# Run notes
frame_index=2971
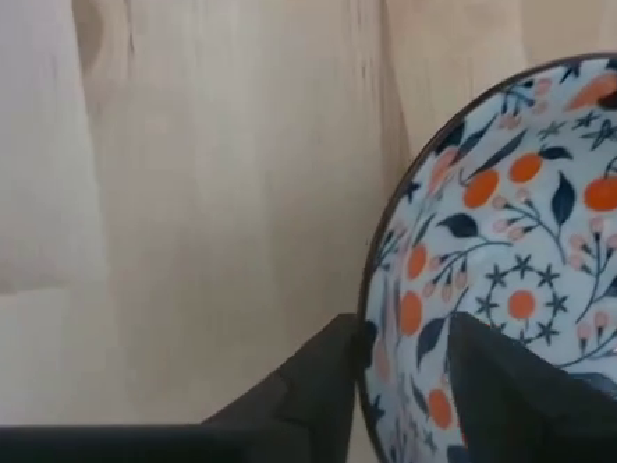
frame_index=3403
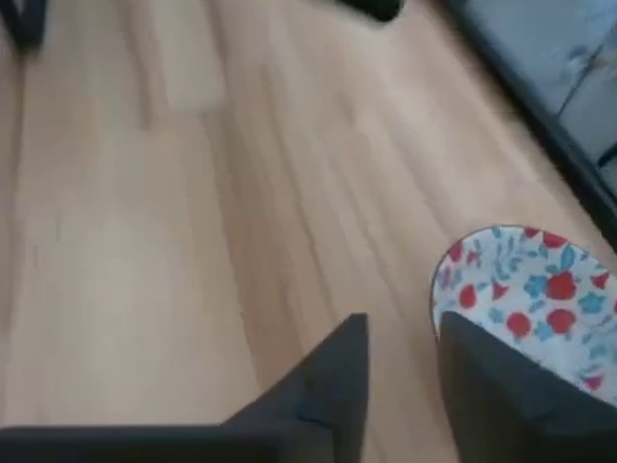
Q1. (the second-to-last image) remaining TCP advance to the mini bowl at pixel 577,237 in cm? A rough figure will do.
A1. 3

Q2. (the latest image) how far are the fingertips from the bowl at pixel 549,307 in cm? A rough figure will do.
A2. 19

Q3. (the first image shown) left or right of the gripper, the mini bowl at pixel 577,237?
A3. right

